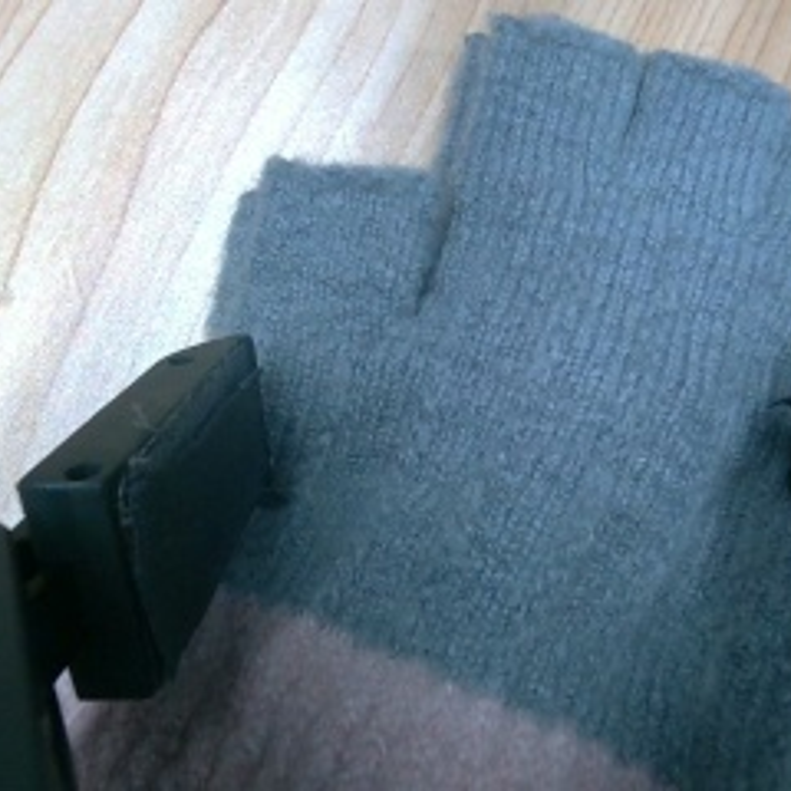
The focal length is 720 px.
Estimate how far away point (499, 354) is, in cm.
9.6
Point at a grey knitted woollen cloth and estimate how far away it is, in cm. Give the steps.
Location: (535, 318)
Endpoints: (465, 683), (725, 67)
Span in pixels = √((725 - 465)² + (683 - 67)²) = 669 px
Physical span ≈ 9.5 cm
Distance = focal length · physical span / span in pixels = 720 · 9.5 / 669 = 10.2 cm
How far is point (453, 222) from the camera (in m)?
0.105
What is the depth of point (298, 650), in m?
0.088
